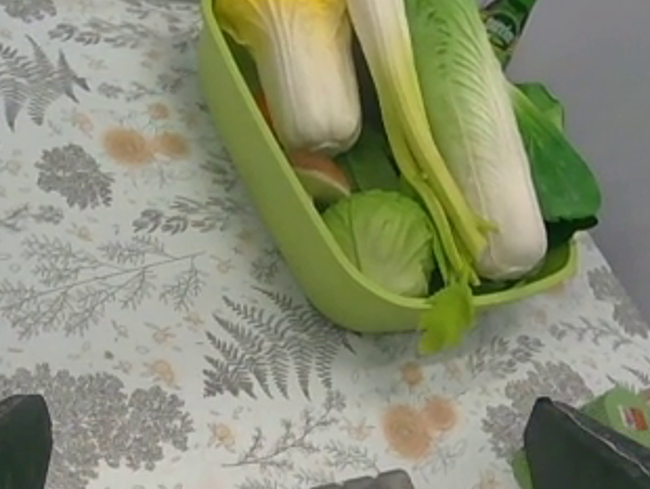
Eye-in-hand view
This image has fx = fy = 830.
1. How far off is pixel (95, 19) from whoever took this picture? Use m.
0.740
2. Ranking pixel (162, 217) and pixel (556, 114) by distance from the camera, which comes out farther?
pixel (556, 114)
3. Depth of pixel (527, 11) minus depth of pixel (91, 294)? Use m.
0.256
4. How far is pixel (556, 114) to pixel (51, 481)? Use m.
0.583
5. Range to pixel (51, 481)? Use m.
0.469
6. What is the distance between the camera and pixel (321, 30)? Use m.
0.681
